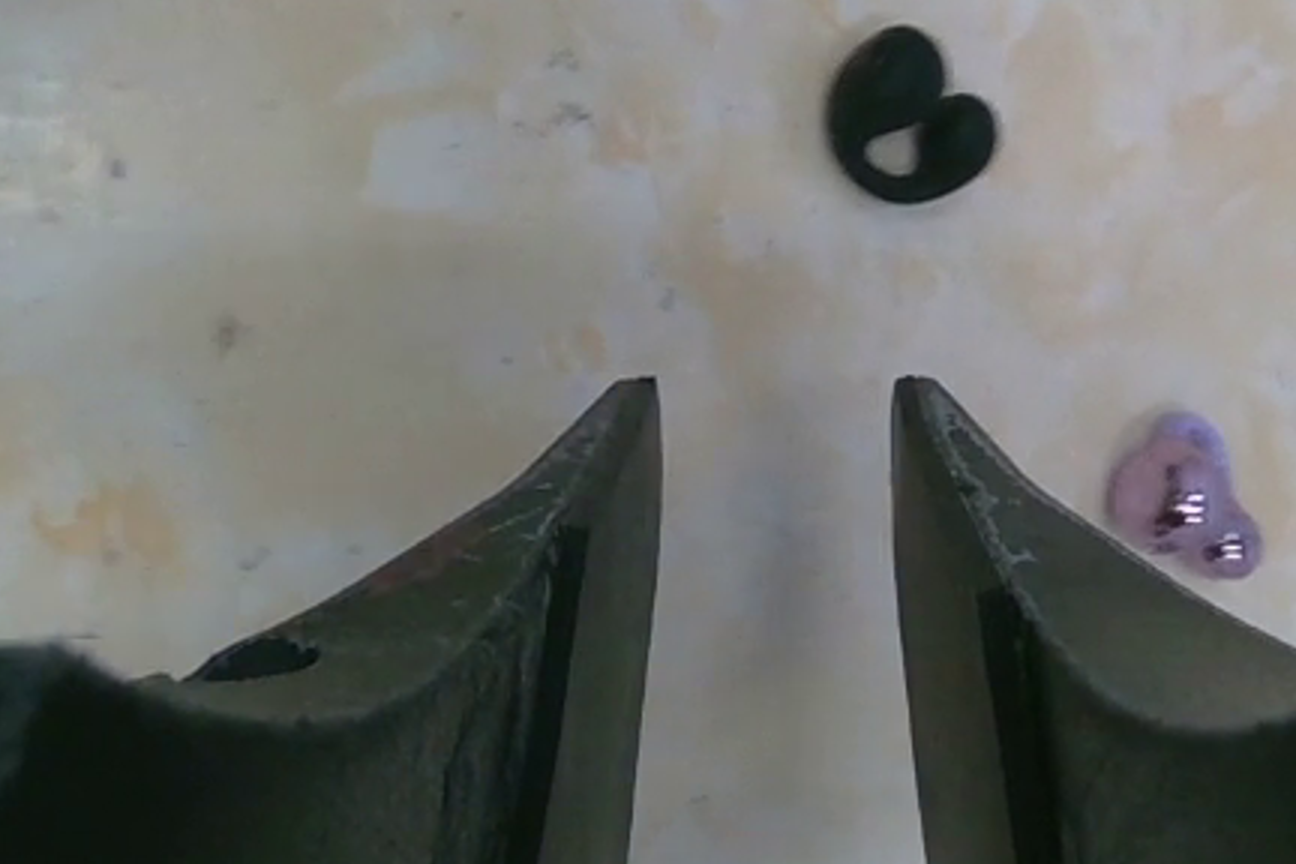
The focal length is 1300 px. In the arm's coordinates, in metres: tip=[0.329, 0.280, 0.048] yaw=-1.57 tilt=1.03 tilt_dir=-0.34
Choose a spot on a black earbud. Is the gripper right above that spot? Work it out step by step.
Black earbud: pixel (886, 94)
Going straight down, the gripper lands at: (663, 403)
Gap right in the picture ≈ 0.028 m
Gap up in the picture ≈ 0.044 m
Picture right, in the arm's axes = (cos(yaw), sin(yaw)) = (cos(-1.57), sin(-1.57)) = (0.001, -1.000)
Picture up, in the arm's axes = (-sin(yaw), cos(yaw)) = (1.000, 0.001)
Move = gap right · picture right + gap up · picture up = 0.028 · (0.001, -1.000) + 0.044 · (1.000, 0.001) = (0.044, -0.028) m
Target = tip + move = (0.329, 0.280) + (0.044, -0.028) = (0.373, 0.252) m
Distance to move = √(0.044² + (-0.028)²) = 0.052 m
Lined up (within 0.02 m)? 0.052 ≥ 0.02, so no
